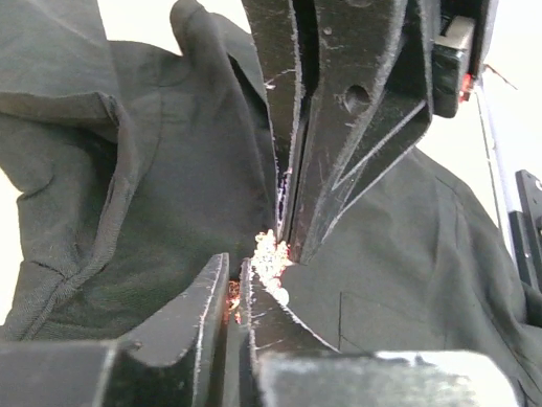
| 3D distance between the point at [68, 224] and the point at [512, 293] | 35.7 cm |
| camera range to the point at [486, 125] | 54.9 cm |
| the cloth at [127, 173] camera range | 22.8 cm |
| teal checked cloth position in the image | not visible |
